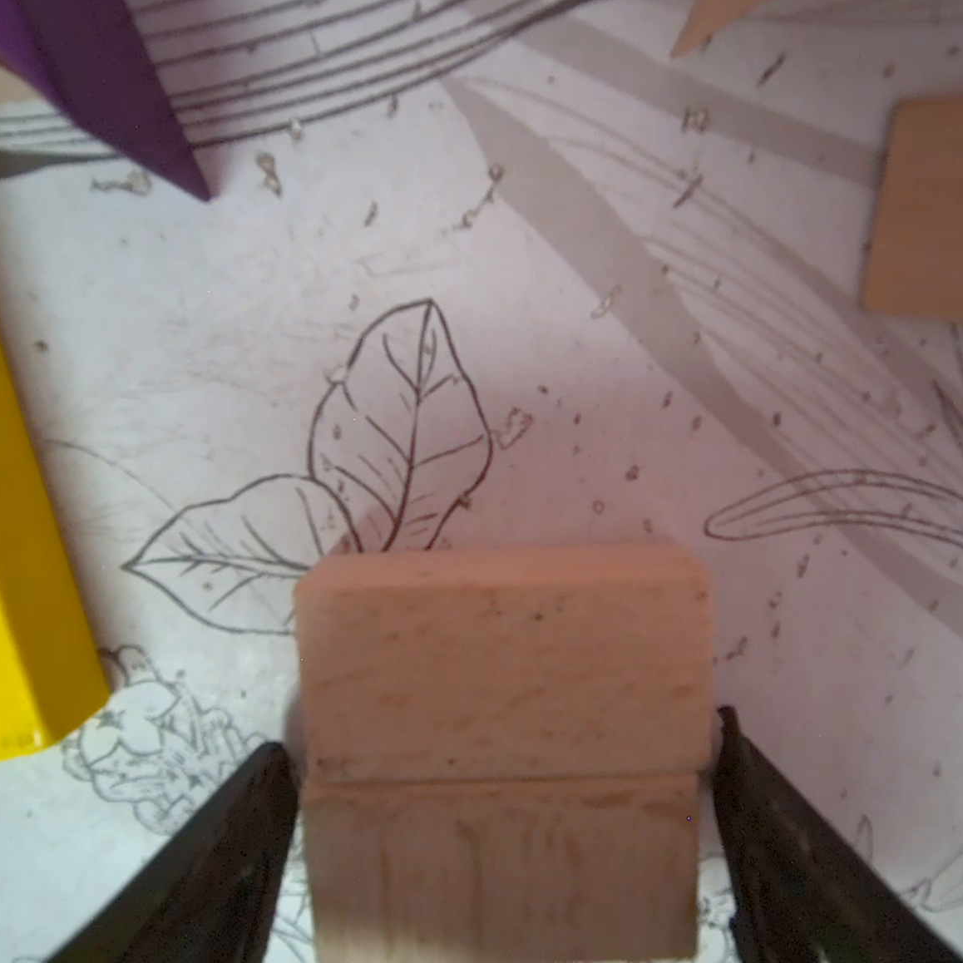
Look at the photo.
<question>Left/right offset of the beige block at column 526, row 663 with respect to the end effector? A rough figure will do.</question>
<answer>right 3 mm</answer>
<question>What vertical correction in the tool frame aligns the tool tip with the beige block at column 526, row 663? A rough figure will do.</question>
<answer>up 27 mm</answer>
